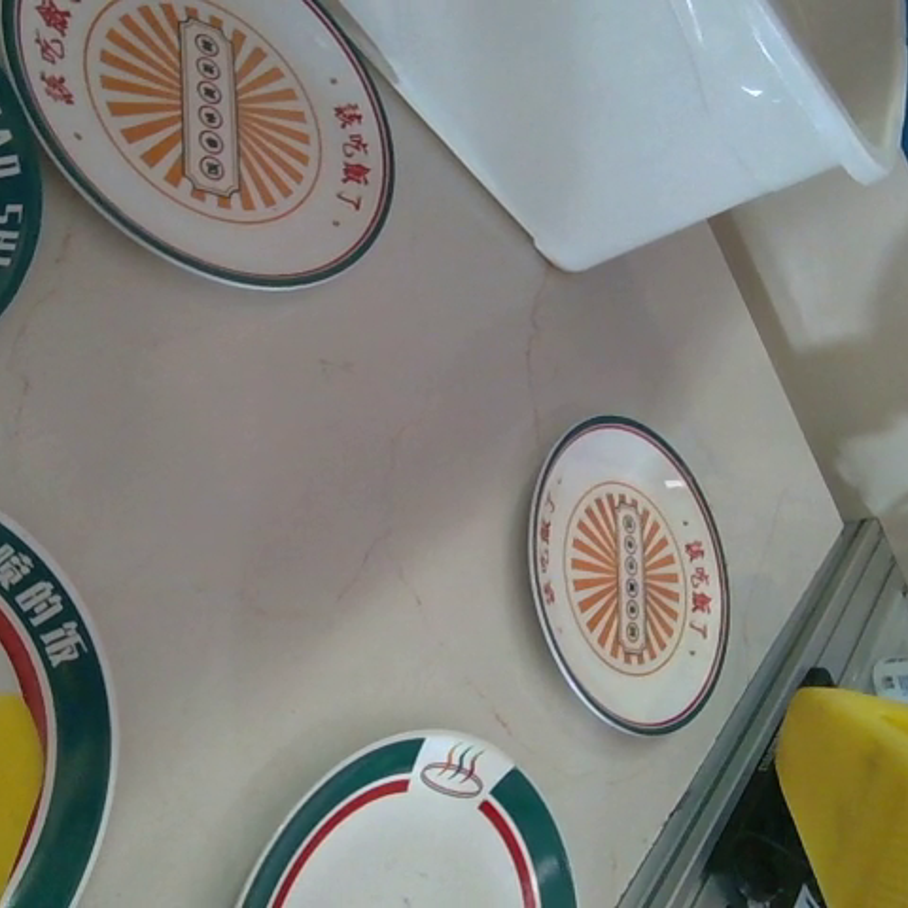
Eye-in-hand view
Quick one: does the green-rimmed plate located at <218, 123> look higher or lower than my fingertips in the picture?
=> Higher.
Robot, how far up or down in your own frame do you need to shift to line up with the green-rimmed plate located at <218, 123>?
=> Up: 61mm.
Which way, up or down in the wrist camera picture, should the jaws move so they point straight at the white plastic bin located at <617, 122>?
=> Up.
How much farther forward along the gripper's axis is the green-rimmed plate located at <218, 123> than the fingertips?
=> Approx. 297mm.
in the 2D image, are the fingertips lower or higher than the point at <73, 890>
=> Higher.
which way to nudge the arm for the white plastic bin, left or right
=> Right.
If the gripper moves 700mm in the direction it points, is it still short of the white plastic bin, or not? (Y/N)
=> N.
